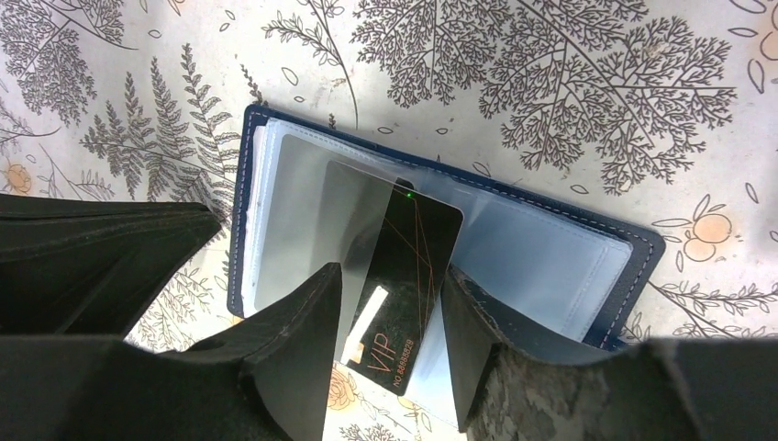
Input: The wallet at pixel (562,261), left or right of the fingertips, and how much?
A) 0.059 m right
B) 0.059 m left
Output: A
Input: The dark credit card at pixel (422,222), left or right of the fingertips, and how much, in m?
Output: 0.011 m right
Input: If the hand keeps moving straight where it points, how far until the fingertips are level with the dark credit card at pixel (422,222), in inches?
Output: 0.3 in
